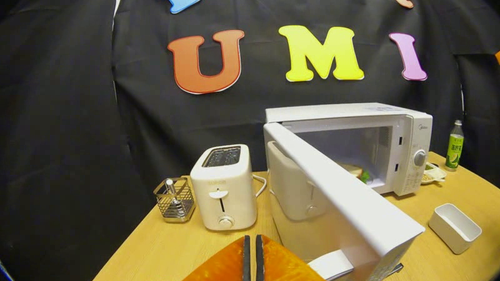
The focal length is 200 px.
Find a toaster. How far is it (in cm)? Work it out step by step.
Position in the image: (224, 187)
Edge pixels: (193, 193), (252, 184)
Span in the image = √((252 − 193)² + (193 − 184)²) = 60 px
Real span ≈ 11.4 cm
Depth = focal length × real span / span in the image = 200 × 11.4 / 60 = 38.0 cm
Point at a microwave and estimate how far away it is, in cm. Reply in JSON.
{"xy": [360, 143], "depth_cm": 53.2}
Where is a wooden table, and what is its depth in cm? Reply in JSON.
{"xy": [154, 256], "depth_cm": 30.6}
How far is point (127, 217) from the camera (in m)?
0.631
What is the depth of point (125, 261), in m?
0.276
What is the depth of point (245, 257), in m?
0.107
